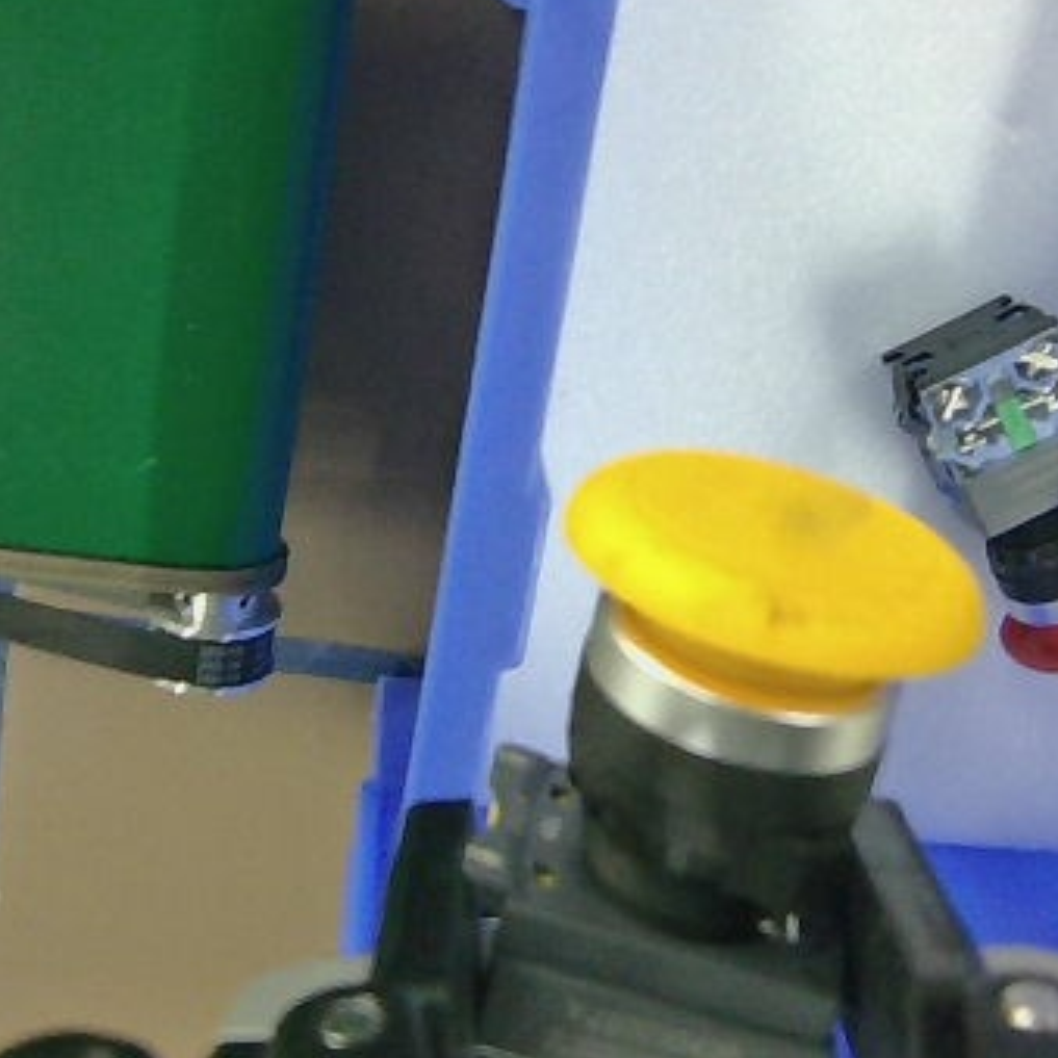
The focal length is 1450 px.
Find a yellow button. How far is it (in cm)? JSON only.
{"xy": [781, 588], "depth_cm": 14.6}
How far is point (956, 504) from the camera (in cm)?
32.2
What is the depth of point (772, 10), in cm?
31.0
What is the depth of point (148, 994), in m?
0.397
